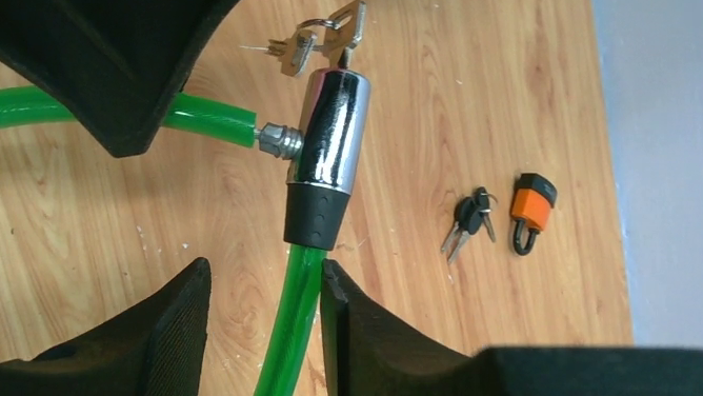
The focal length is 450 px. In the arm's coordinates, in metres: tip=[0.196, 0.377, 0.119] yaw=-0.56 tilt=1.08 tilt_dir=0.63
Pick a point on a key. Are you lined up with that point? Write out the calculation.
Key: pixel (482, 197)
Where the gripper would land if lowered vertically: (160, 263)
Offset right in the picture: about 0.275 m
Offset up in the picture: about 0.052 m
Picture right, in the arm's axes = (cos(yaw), sin(yaw)) = (cos(-0.56), sin(-0.56)) = (0.847, -0.531)
Picture up, in the arm's axes = (-sin(yaw), cos(yaw)) = (0.531, 0.847)
Move = offset right * picture right + offset up * picture up = 0.275 * (0.847, -0.531) + 0.052 * (0.531, 0.847) = (0.261, -0.102) m
Goal = tip + move = (0.196, 0.377) + (0.261, -0.102) = (0.457, 0.275) m
Distance to move = sqrt(0.261^2 + (-0.102)^2) = 0.280 m
Lined up (within 0.02 m)? 0.280 >= 0.02, so no
